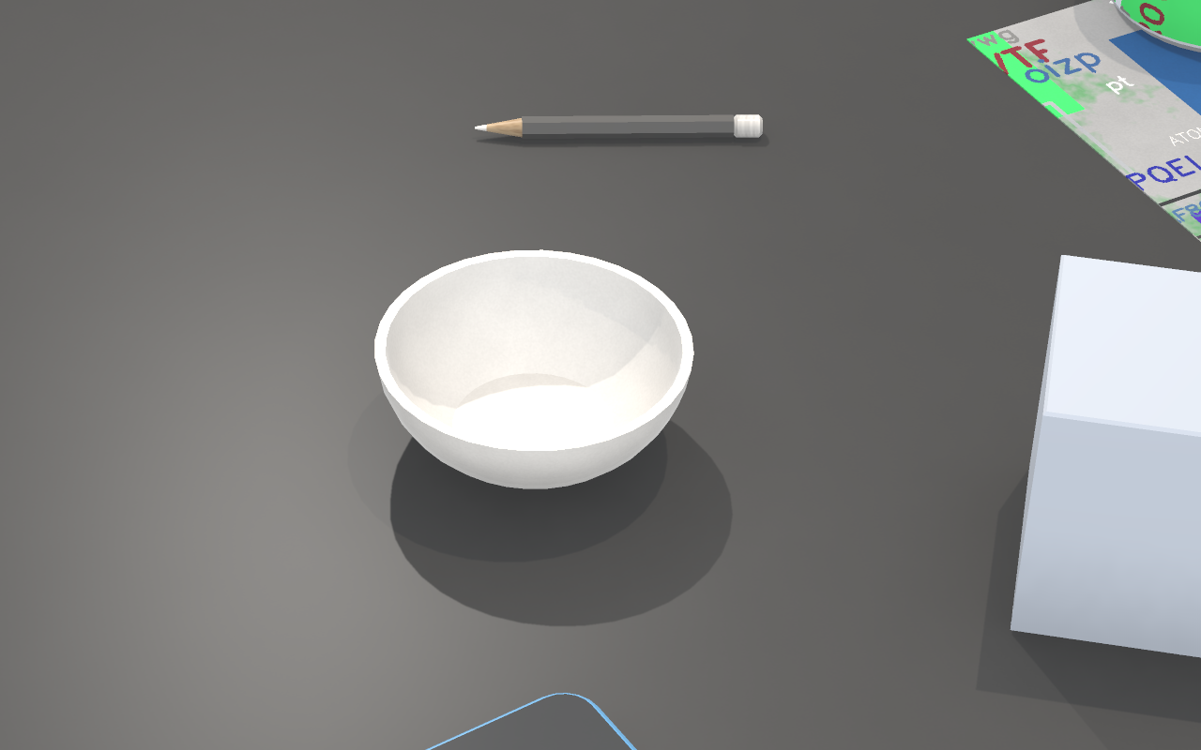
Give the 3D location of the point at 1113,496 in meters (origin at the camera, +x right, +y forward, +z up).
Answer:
(0.128, 0.766, -0.030)

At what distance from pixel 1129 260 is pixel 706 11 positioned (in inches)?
7.14

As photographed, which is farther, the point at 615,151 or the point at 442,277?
the point at 615,151

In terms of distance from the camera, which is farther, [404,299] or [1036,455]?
[404,299]

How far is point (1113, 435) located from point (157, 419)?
271 millimetres

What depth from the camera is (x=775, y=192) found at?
0.95m

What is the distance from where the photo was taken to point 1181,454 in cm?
75.4

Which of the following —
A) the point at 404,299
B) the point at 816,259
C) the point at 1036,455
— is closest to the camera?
the point at 1036,455

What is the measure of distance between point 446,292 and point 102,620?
0.14 meters

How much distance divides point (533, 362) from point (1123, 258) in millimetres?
188

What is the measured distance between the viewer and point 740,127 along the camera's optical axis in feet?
3.17

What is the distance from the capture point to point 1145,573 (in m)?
0.78

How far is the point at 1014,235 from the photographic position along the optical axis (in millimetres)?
935

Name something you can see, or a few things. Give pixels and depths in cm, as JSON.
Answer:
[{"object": "bowl", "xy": [534, 366], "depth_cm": 87.3}]

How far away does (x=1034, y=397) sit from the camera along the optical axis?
87.5cm

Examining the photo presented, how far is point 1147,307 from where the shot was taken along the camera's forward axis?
2.582ft

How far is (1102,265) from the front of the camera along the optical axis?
0.80 meters

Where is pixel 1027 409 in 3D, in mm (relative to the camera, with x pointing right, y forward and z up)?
(121, 871, -10)
